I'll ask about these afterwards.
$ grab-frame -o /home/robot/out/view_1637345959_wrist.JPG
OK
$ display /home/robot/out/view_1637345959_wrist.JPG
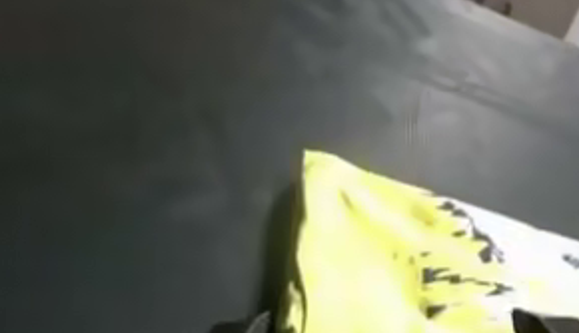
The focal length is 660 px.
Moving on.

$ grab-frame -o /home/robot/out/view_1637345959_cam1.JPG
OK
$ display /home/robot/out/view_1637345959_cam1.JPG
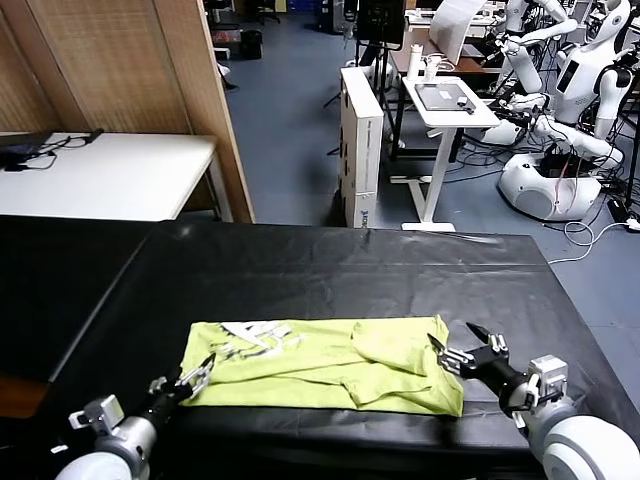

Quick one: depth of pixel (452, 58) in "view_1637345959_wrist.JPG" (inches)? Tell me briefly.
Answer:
Close to 19.1 inches.
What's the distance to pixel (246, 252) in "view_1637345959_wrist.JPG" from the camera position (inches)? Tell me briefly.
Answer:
Roughly 10.3 inches from the viewpoint.
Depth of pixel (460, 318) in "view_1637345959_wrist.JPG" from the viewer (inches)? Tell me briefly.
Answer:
9.8 inches or so.
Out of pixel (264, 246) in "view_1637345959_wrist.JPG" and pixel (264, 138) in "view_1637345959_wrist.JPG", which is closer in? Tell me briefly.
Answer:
Pixel (264, 246) in "view_1637345959_wrist.JPG".
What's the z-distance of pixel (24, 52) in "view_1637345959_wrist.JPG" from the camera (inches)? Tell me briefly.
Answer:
12.8 inches, roughly.
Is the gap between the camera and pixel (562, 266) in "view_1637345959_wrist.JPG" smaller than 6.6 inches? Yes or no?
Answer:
No
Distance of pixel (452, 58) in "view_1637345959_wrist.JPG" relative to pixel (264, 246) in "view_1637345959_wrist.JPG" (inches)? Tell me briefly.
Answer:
Straight line: 11.0 inches.
